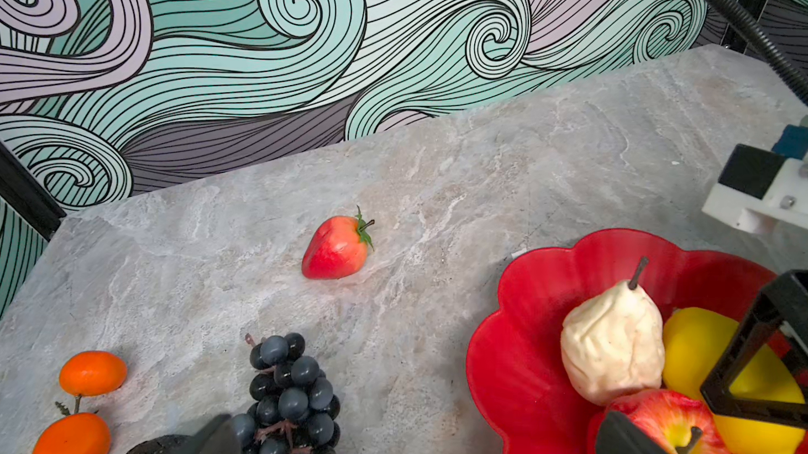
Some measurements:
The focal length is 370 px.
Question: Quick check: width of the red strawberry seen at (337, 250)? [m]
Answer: roughly 0.057 m

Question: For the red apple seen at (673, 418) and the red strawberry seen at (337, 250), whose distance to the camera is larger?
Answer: the red strawberry

